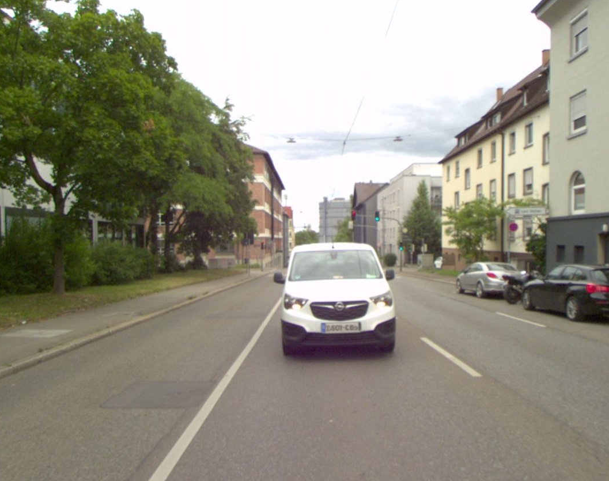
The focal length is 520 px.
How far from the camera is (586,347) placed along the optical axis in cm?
941

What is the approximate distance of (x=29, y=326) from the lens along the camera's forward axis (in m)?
11.8

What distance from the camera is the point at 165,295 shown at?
21.2m

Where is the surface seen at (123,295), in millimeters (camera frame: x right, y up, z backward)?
(-6573, -2010, -18975)

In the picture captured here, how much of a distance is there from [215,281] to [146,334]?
2048cm

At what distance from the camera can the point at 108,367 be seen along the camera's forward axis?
27.3ft

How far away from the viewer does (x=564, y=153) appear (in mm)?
21967

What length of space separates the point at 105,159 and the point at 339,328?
11264 millimetres

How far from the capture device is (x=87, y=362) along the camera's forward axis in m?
8.69

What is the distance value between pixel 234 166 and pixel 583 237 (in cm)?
2494

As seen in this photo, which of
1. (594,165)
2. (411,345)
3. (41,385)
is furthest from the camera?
(594,165)

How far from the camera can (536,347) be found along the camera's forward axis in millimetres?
9418

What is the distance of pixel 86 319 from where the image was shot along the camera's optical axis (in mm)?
13471

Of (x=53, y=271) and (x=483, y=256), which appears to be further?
(x=483, y=256)

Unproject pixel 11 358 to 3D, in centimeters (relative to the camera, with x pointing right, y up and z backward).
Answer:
(-474, -191, -843)

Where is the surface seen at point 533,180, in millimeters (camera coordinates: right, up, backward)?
(13933, 3640, -32078)

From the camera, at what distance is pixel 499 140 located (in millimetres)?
38177

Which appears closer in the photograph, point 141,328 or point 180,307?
point 141,328

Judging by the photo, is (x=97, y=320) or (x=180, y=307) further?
(x=180, y=307)

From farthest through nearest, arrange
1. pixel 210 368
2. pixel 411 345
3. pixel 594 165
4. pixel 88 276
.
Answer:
pixel 88 276 → pixel 594 165 → pixel 411 345 → pixel 210 368

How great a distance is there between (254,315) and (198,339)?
4.17 meters

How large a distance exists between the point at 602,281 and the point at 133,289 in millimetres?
16826

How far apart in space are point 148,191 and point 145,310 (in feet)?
11.6
